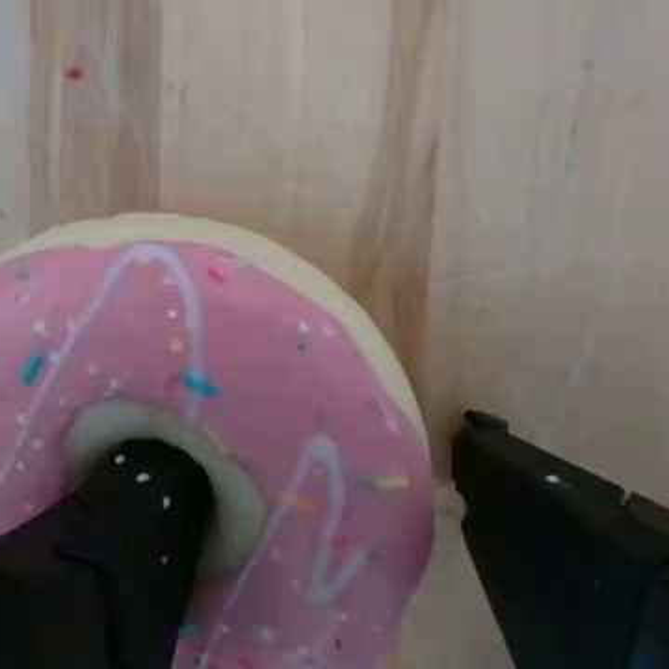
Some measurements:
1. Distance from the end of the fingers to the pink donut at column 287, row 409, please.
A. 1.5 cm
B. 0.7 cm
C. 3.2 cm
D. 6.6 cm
C.
